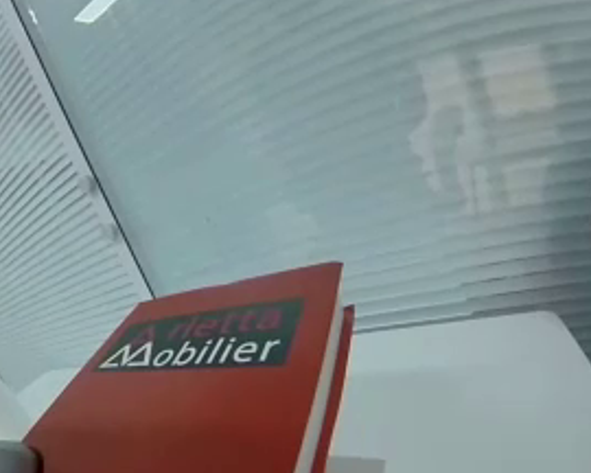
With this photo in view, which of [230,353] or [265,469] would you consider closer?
[265,469]

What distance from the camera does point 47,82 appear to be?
0.495 m

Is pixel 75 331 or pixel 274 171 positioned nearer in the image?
pixel 274 171

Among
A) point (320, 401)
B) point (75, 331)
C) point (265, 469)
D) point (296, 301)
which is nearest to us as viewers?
point (265, 469)

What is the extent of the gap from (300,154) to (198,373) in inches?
14.73

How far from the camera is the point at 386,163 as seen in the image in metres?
0.438

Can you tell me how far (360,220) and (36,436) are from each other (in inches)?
16.89

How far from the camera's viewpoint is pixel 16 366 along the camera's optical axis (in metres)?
0.834

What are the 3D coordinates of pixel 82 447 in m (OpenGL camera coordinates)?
(-0.089, -0.088, -0.101)

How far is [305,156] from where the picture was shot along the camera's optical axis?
0.459 metres

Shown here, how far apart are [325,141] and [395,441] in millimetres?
353

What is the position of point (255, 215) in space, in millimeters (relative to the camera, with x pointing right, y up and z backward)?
(-58, 31, -498)

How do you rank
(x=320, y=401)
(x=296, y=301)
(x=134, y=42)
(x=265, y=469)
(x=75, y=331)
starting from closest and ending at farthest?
1. (x=265, y=469)
2. (x=320, y=401)
3. (x=296, y=301)
4. (x=134, y=42)
5. (x=75, y=331)

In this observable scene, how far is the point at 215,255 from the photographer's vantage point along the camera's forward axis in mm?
529

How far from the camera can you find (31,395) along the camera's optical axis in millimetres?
593

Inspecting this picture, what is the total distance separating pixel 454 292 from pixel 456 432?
218 millimetres

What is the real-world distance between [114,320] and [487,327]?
2.203 feet

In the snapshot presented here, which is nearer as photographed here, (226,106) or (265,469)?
(265,469)

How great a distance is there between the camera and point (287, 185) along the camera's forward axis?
47.5 cm

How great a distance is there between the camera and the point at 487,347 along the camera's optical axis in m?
0.369

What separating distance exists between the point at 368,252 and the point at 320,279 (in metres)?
0.315

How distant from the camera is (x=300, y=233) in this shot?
48.8cm

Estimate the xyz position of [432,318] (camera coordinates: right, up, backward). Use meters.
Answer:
(0.195, -0.105, -0.466)
